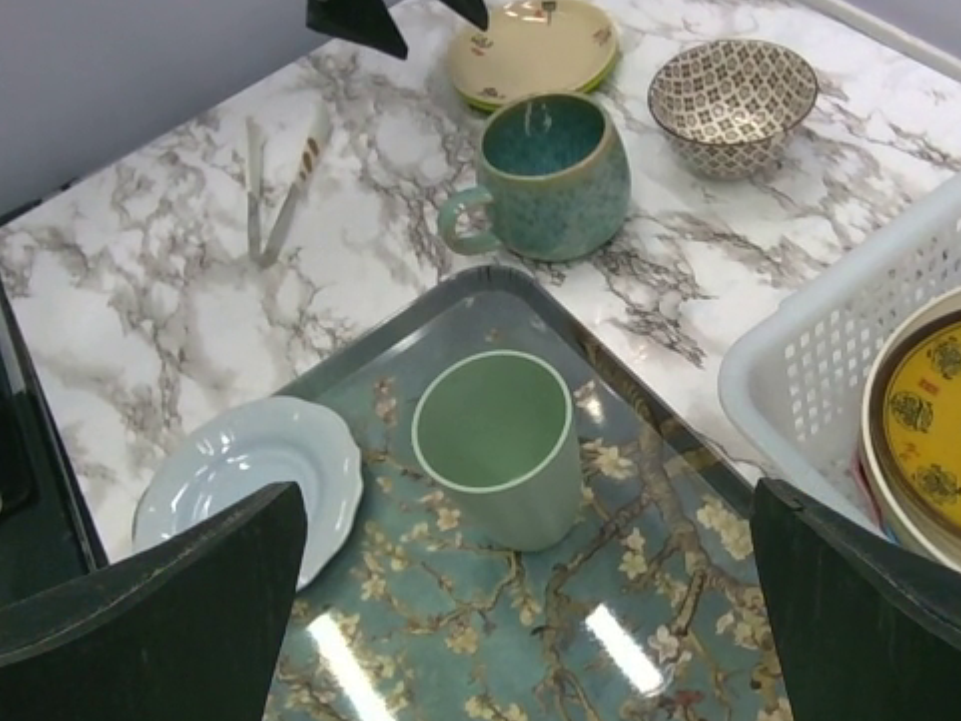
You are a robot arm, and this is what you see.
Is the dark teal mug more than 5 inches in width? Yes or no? no
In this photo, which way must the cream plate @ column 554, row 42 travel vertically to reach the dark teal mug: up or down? down
